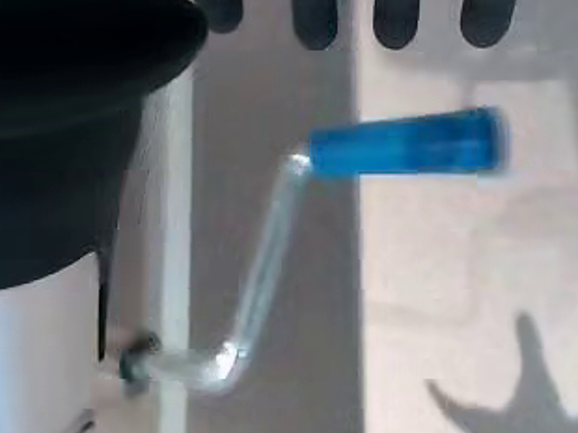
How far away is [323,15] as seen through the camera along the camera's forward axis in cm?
17.2

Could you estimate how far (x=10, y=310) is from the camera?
0.368ft

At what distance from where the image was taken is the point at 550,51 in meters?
0.558

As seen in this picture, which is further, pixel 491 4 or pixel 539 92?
pixel 539 92

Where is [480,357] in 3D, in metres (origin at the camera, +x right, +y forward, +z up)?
(0.196, 0.603, -0.143)

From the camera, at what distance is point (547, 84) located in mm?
561

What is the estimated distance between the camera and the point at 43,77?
0.229 feet

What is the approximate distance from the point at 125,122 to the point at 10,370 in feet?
0.198

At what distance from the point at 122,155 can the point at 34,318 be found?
0.039 m

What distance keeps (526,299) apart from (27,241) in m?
0.557

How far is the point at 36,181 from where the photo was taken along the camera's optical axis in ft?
0.299

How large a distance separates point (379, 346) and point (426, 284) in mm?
90

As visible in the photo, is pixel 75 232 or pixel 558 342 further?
pixel 558 342

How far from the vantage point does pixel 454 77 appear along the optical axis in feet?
2.002

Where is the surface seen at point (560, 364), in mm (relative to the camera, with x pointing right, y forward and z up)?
(261, 563, -142)

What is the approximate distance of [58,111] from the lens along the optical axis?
7.4 cm
